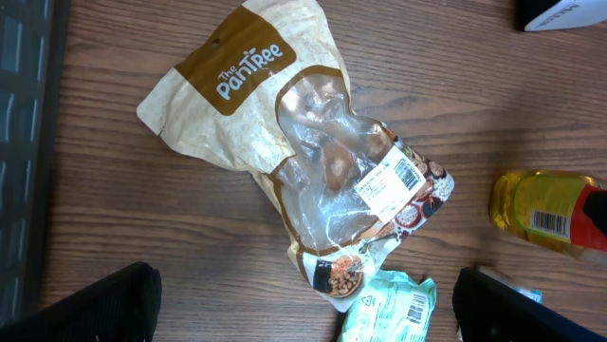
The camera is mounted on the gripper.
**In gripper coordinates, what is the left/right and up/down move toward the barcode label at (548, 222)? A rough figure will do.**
179 mm right and 60 mm down

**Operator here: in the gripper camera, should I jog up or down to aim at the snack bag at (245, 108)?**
up

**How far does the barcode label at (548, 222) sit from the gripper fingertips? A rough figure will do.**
220 mm

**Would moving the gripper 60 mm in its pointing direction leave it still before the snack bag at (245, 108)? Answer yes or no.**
yes

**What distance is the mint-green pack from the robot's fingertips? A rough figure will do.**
197 mm

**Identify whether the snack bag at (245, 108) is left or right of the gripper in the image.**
left

